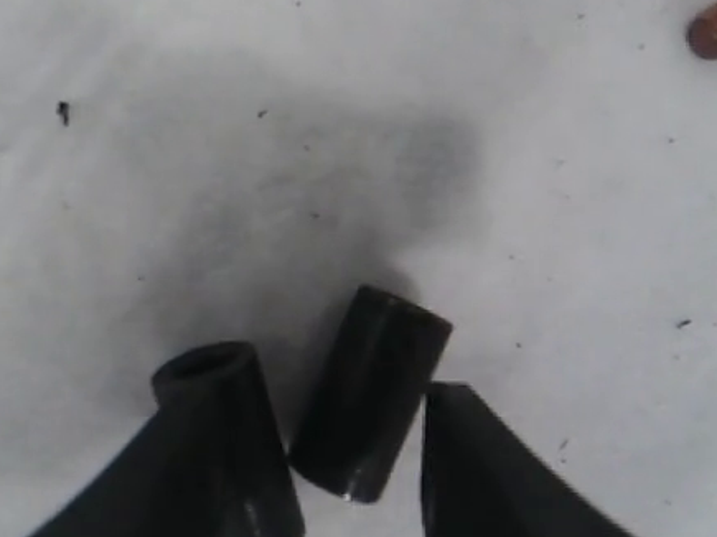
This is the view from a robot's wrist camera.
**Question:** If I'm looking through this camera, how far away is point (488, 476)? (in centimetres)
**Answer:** 9.1 centimetres from the camera.

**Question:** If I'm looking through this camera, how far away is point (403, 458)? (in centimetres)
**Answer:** 15.4 centimetres from the camera.

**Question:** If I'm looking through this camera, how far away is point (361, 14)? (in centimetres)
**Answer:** 13.7 centimetres from the camera.

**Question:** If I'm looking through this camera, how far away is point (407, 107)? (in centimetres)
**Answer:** 14.2 centimetres from the camera.

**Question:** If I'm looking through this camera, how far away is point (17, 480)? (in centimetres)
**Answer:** 13.3 centimetres from the camera.

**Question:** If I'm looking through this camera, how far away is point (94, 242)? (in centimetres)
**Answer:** 13.0 centimetres from the camera.

